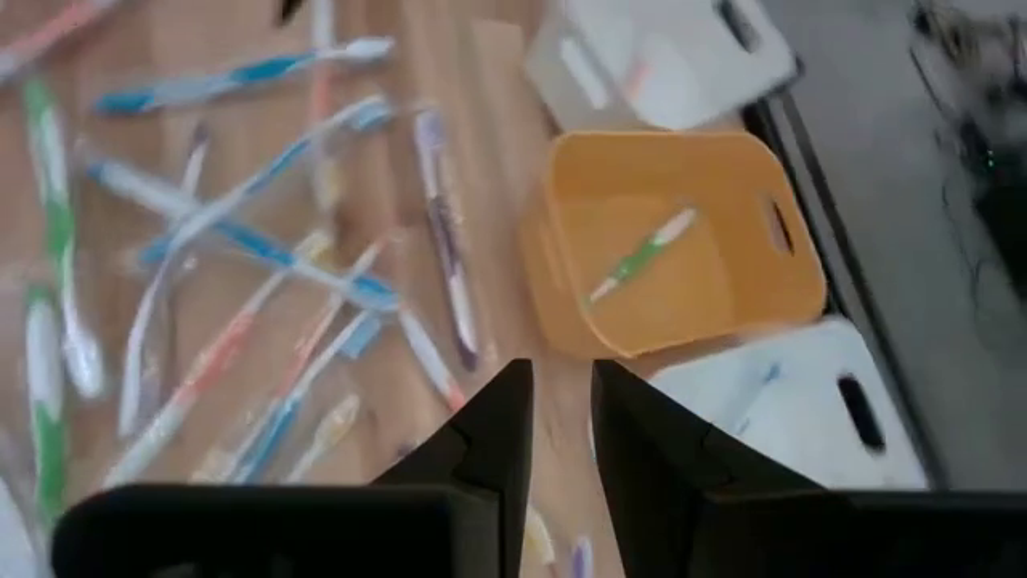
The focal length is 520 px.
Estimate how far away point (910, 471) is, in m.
0.343
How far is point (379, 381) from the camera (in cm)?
31.3
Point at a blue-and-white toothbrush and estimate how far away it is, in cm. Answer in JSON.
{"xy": [194, 89], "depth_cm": 32.2}
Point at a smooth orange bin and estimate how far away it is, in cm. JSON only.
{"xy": [732, 281], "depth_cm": 42.8}
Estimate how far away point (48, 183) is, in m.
0.275
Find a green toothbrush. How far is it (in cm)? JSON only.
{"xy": [84, 358], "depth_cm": 25.4}
